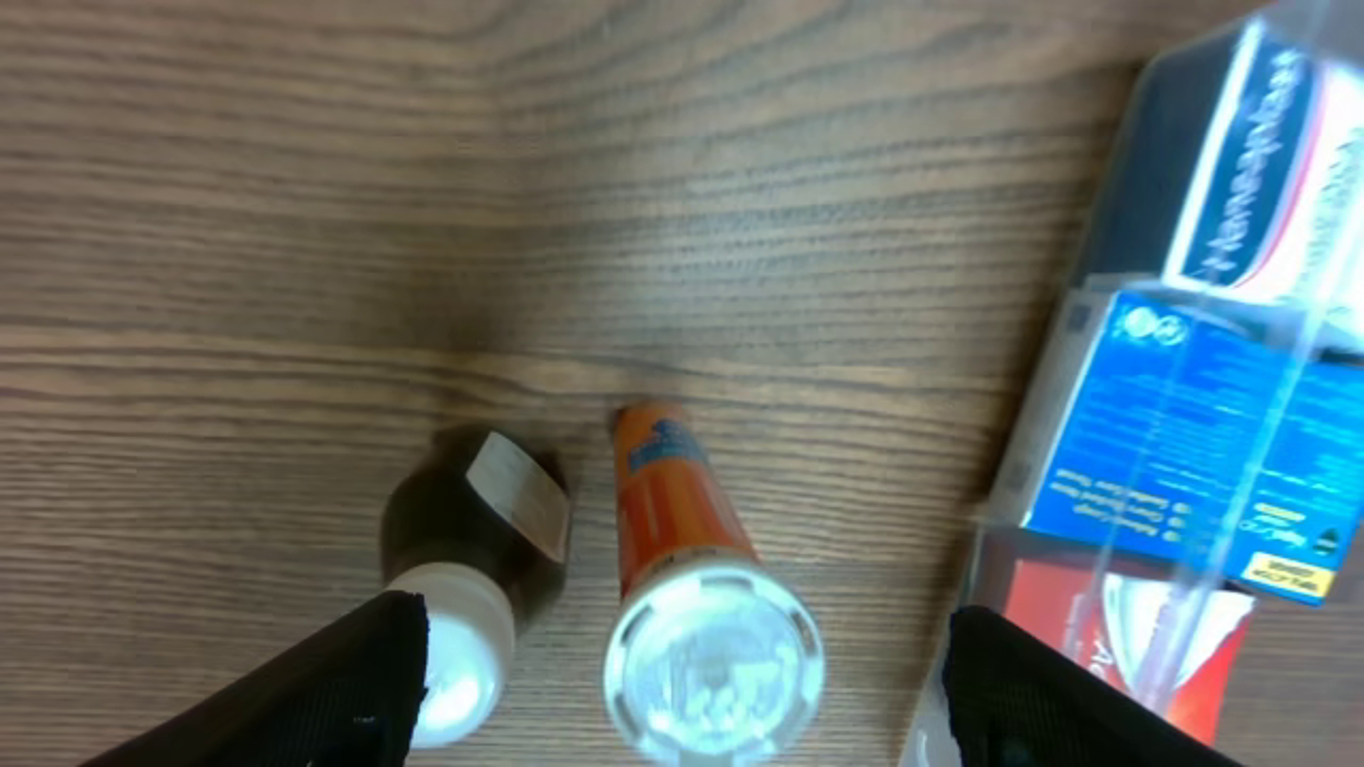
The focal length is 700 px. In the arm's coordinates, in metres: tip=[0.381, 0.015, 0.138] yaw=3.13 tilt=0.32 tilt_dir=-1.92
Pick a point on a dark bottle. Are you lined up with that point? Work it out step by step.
Dark bottle: at (476, 514)
Where the gripper would land: (673, 609)
Offset right in the picture ≈ -0.041 m
Offset up in the picture ≈ -0.009 m (as if seen from straight overhead; perspective puts the point's pixel above the landing spot)
Picture right, in the arm's axes = (cos(yaw), sin(yaw)) = (cos(3.13), sin(3.13)) = (-1.000, 0.012)
Picture up, in the arm's axes = (-sin(yaw), cos(yaw)) = (-0.012, -1.000)
Move = offset right · picture right + offset up · picture up = -0.041 · (-1.000, 0.012) + (-0.009) · (-0.012, -1.000) = (0.041, 0.009) m
Target = tip + move = (0.381, 0.015) + (0.041, 0.009) = (0.422, 0.024) m
Distance to move = √(0.041² + 0.009²) = 0.042 m
Lined up (within 0.02 m)? 0.042 ≥ 0.02, so no
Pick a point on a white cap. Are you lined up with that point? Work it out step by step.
White cap: at (472, 625)
Where the gripper would land: (673, 609)
Offset right in the picture ≈ -0.035 m
Offset up in the picture ≈ -0.017 m
Picture right, in the arm's axes = (cos(yaw), sin(yaw)) = (cos(3.13), sin(3.13)) = (-1.000, 0.012)
Picture up, in the arm's axes = (-sin(yaw), cos(yaw)) = (-0.012, -1.000)
Move = offset right · picture right + offset up · picture up = -0.035 · (-1.000, 0.012) + (-0.017) · (-0.012, -1.000) = (0.035, 0.017) m
Target = tip + move = (0.381, 0.015) + (0.035, 0.017) = (0.416, 0.032) m
Distance to move = √(0.035² + 0.017²) = 0.039 m
Lined up (within 0.02 m)? 0.039 ≥ 0.02, so no
